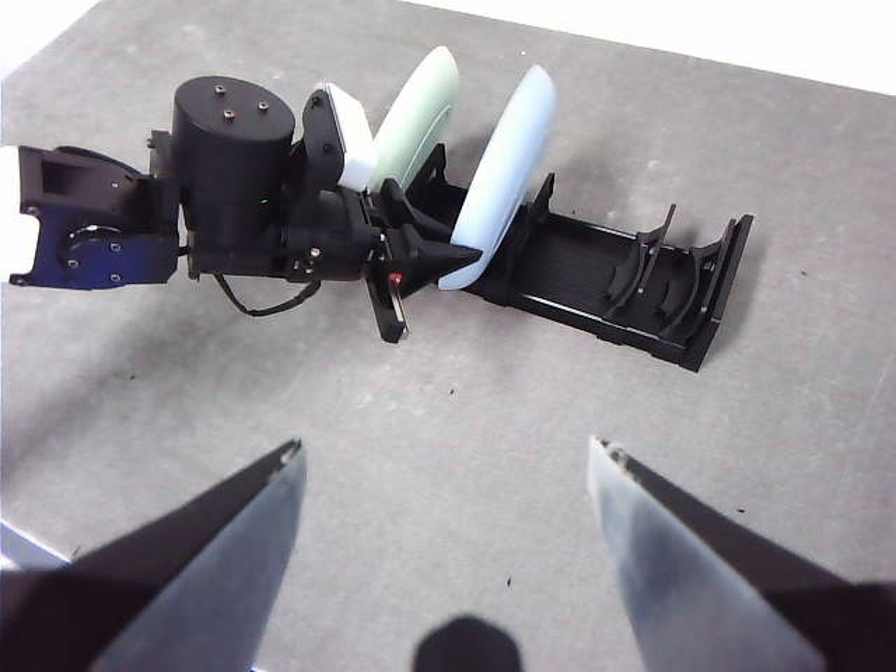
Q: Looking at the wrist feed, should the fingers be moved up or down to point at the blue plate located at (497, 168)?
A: Up
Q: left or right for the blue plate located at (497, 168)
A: Right
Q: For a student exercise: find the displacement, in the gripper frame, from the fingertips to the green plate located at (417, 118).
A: 3.2cm left, 5.1cm up and 41.6cm forward
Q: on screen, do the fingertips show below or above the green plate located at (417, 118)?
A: Below
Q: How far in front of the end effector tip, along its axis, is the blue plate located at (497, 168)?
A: 34.3cm
